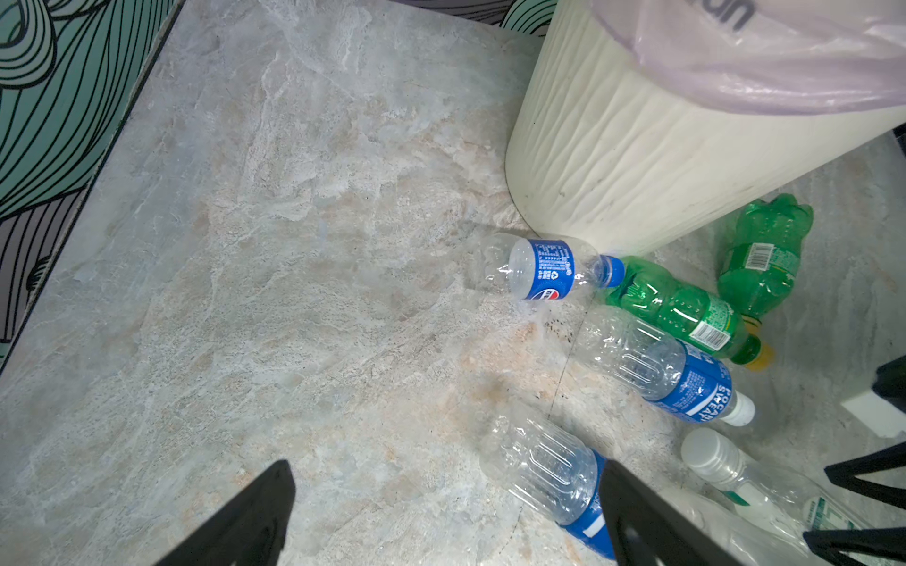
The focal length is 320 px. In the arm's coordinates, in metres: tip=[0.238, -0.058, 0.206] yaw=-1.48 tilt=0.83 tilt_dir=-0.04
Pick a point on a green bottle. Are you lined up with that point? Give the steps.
Green bottle: at (759, 270)
Where the gripper would land if lowered vertically: (408, 436)
Gap right in the image ≈ 0.367 m
Gap up in the image ≈ 0.152 m
Image right, in the arm's axes = (cos(yaw), sin(yaw)) = (cos(-1.48), sin(-1.48)) = (0.091, -0.996)
Image up, in the arm's axes = (-sin(yaw), cos(yaw)) = (0.996, 0.091)
Move = gap right * image right + gap up * image up = 0.367 * (0.091, -0.996) + 0.152 * (0.996, 0.091) = (0.185, -0.352) m
Goal = tip + move = (0.238, -0.058) + (0.185, -0.352) = (0.423, -0.410) m
Length of the move = sqrt(0.185^2 + (-0.352)^2) = 0.398 m
Lined up (within 0.02 m)? 0.398 >= 0.02, so no
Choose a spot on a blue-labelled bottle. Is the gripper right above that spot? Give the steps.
Blue-labelled bottle: at (677, 376)
Where the gripper would land if lowered vertically: (408, 436)
Gap right in the image ≈ 0.229 m
Gap up in the image ≈ 0.045 m
Image right, in the arm's axes = (cos(yaw), sin(yaw)) = (cos(-1.48), sin(-1.48)) = (0.091, -0.996)
Image up, in the arm's axes = (-sin(yaw), cos(yaw)) = (0.996, 0.091)
Move = gap right * image right + gap up * image up = 0.229 * (0.091, -0.996) + 0.045 * (0.996, 0.091) = (0.066, -0.224) m
Goal = tip + move = (0.238, -0.058) + (0.066, -0.224) = (0.304, -0.282) m
Length of the move = sqrt(0.066^2 + (-0.224)^2) = 0.234 m
Lined up (within 0.02 m)? 0.234 >= 0.02, so no
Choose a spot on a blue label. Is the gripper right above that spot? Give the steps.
Blue label: at (696, 402)
Where the gripper would land if lowered vertically: (408, 436)
Gap right in the image ≈ 0.245 m
Gap up in the image ≈ 0.026 m
Image right, in the arm's axes = (cos(yaw), sin(yaw)) = (cos(-1.48), sin(-1.48)) = (0.091, -0.996)
Image up, in the arm's axes = (-sin(yaw), cos(yaw)) = (0.996, 0.091)
Move = gap right * image right + gap up * image up = 0.245 * (0.091, -0.996) + 0.026 * (0.996, 0.091) = (0.048, -0.242) m
Goal = tip + move = (0.238, -0.058) + (0.048, -0.242) = (0.286, -0.300) m
Length of the move = sqrt(0.048^2 + (-0.242)^2) = 0.247 m
Lined up (within 0.02 m)? 0.247 >= 0.02, so no
